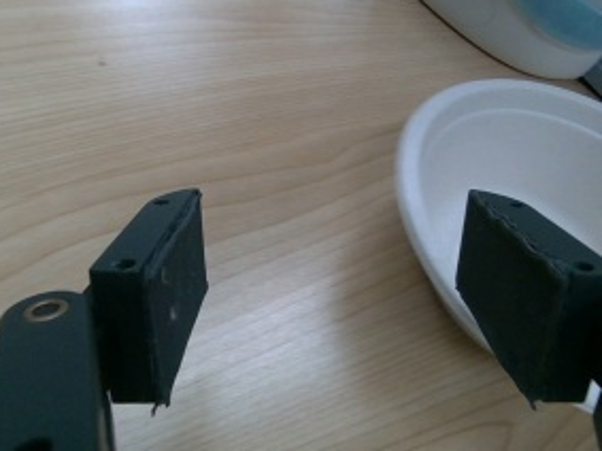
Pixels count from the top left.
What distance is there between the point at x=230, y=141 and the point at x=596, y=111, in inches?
6.0 in.
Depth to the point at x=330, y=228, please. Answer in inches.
7.3 in.
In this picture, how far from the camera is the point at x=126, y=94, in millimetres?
207 mm.
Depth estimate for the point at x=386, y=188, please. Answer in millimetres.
203 mm.
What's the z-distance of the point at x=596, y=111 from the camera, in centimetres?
18.7 cm.
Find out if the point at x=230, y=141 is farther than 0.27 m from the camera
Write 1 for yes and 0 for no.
0
